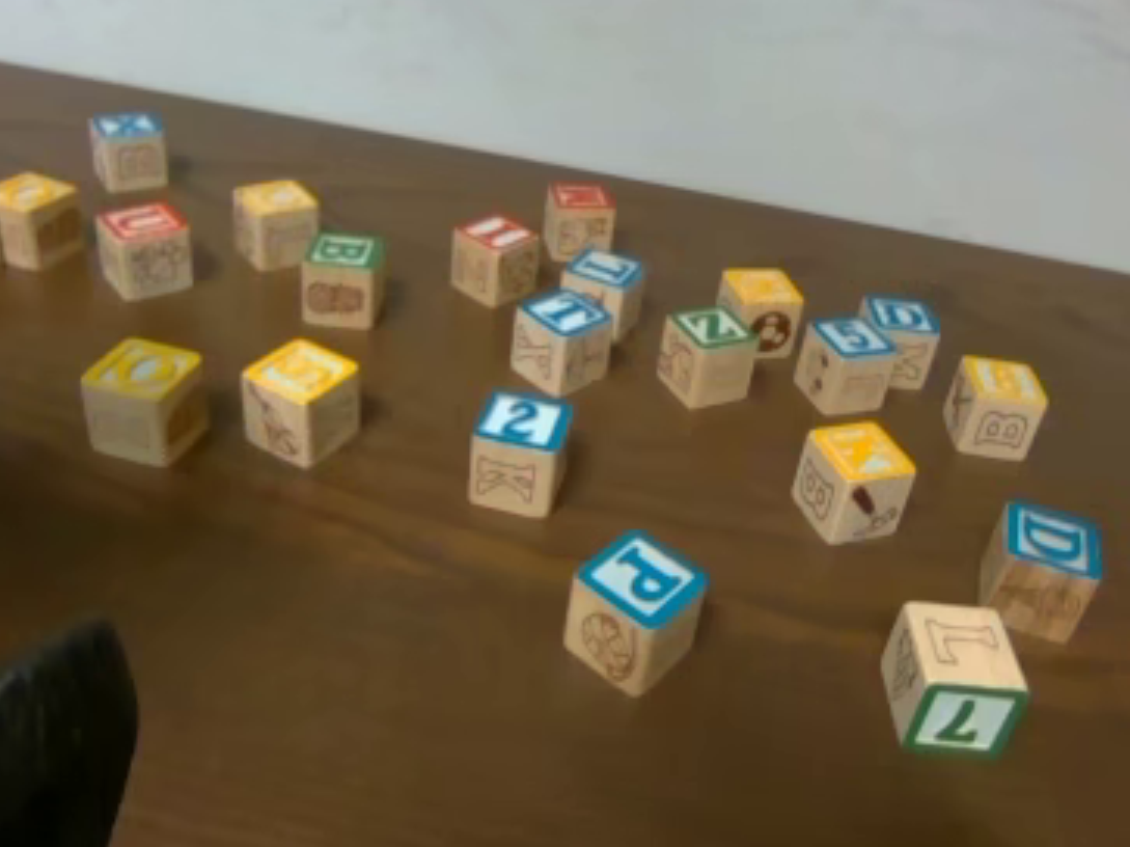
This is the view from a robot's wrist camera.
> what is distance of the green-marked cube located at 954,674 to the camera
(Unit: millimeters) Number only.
283
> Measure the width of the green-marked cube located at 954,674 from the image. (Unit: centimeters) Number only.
4.2
